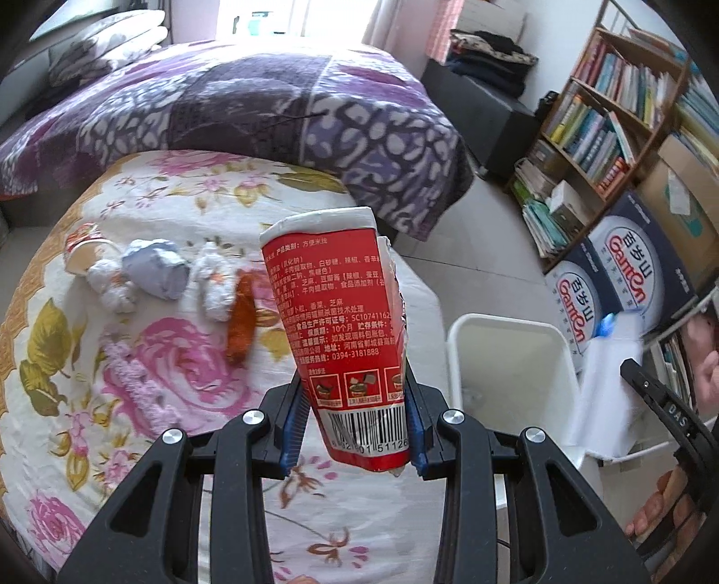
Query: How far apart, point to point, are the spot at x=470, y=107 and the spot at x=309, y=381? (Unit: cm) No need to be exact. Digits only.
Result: 153
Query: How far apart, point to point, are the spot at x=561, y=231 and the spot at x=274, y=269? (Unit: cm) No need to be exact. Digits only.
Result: 101
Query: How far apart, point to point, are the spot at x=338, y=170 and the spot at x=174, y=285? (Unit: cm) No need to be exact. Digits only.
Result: 33
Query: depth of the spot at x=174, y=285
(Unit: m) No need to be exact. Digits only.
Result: 0.22
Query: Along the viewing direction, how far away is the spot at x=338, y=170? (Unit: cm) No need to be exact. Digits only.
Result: 44
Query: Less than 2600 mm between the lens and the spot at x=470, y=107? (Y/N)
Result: Y
